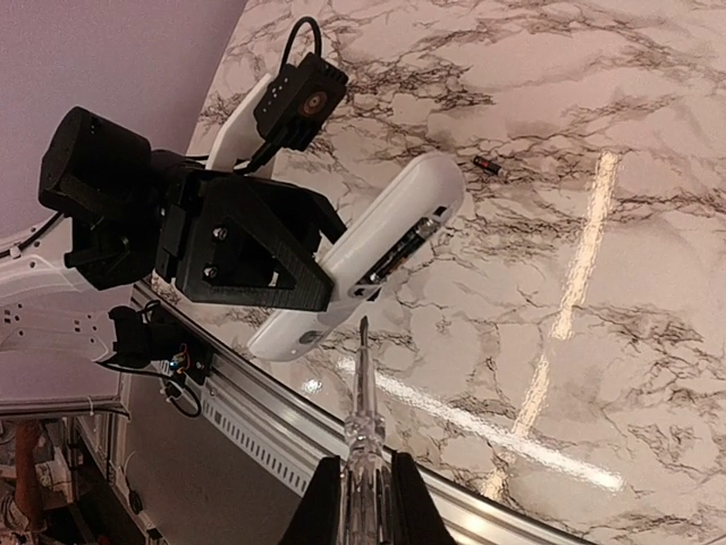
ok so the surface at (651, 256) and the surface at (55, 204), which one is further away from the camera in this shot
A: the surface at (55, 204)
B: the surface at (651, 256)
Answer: B: the surface at (651, 256)
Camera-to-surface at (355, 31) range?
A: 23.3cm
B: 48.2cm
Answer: B: 48.2cm
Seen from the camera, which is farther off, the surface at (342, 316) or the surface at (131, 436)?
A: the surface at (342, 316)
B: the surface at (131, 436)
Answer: B: the surface at (131, 436)
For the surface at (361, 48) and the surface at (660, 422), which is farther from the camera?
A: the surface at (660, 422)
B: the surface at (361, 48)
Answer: B: the surface at (361, 48)
